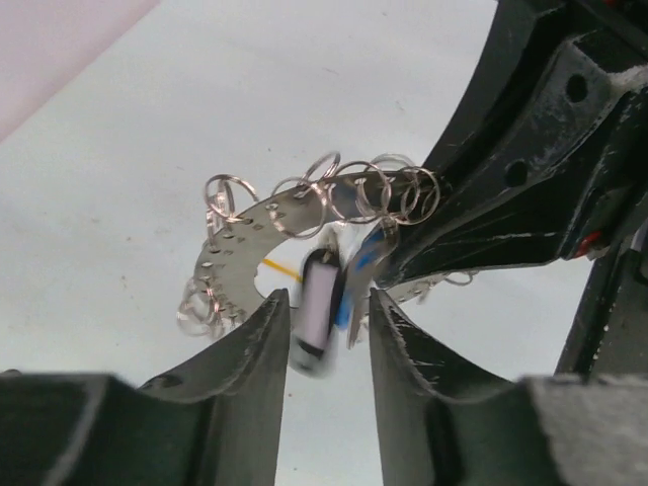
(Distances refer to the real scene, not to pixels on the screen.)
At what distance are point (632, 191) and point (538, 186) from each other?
0.03 meters

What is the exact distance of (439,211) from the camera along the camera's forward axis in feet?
0.56

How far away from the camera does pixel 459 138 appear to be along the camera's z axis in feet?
0.54

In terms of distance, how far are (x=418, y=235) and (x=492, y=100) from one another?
0.188 ft

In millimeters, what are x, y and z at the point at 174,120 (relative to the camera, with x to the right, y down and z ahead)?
(-193, -158, 568)

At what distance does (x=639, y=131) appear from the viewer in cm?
12.7

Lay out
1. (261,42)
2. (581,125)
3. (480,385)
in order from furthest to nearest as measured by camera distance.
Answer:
1. (261,42)
2. (581,125)
3. (480,385)

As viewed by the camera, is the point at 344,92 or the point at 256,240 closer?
the point at 256,240

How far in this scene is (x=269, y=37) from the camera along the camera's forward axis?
628 mm

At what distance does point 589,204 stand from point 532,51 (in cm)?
5.6

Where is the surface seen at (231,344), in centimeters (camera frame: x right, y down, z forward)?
(-2.0, 2.2, 9.5)

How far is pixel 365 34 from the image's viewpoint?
2.032ft

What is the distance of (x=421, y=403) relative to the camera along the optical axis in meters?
0.06

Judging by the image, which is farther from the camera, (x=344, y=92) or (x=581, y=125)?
(x=344, y=92)

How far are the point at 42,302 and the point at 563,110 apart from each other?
1.679 ft

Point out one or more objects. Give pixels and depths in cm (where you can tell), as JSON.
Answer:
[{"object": "blurred white-and-black key", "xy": [315, 319]}, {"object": "blue key", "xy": [361, 258], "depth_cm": 19.5}, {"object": "keyring", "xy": [237, 228]}]

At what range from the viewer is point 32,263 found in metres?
0.49

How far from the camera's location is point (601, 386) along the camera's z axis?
0.111 ft
